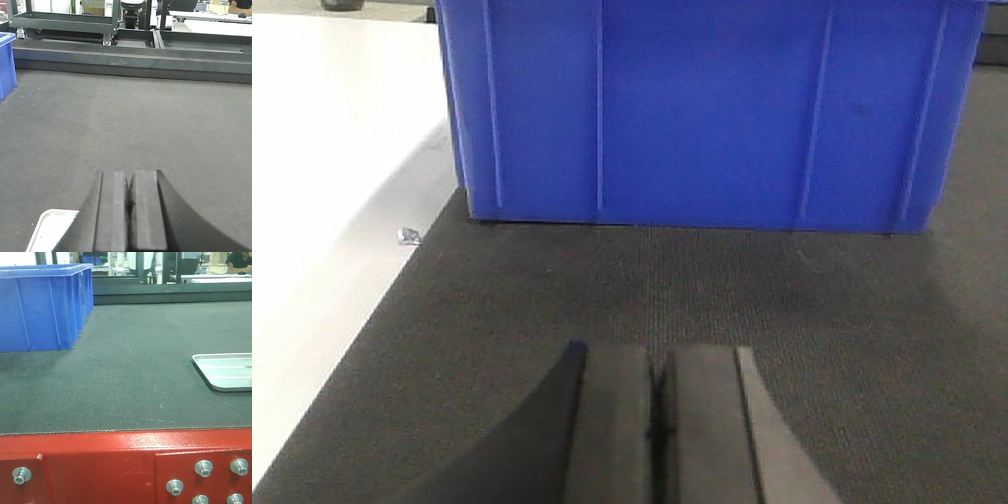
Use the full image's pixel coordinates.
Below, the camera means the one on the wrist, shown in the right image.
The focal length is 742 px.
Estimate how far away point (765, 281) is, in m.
0.443
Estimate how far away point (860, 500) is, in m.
0.285
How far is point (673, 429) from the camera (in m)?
0.091
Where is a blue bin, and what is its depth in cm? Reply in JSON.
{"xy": [713, 76], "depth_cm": 45.5}
